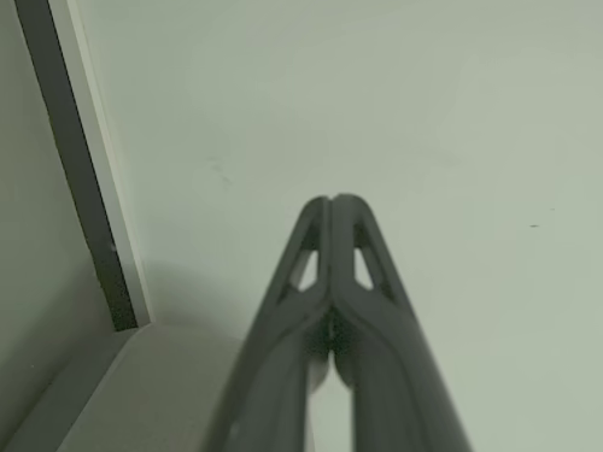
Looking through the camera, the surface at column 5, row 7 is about 45 centimeters away.
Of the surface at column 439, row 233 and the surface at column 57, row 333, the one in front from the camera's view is the surface at column 439, row 233.
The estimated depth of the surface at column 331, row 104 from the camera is 47 centimeters.
